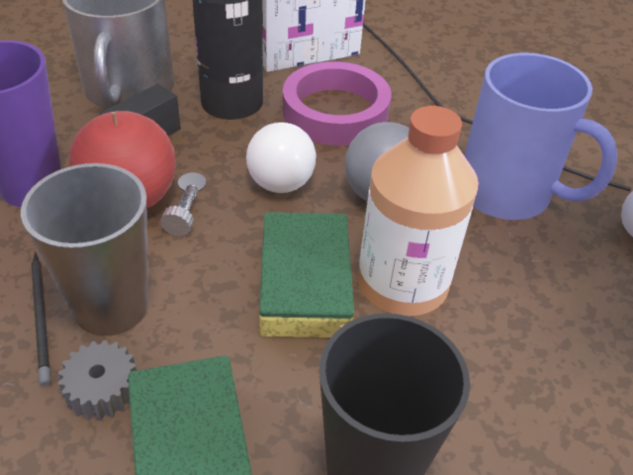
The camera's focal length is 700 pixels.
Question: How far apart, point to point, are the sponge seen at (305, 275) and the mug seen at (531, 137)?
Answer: 0.194 m

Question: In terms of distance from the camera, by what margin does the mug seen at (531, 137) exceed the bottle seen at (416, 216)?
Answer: 0.084 m

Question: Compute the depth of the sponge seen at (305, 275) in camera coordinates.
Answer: 0.482 m

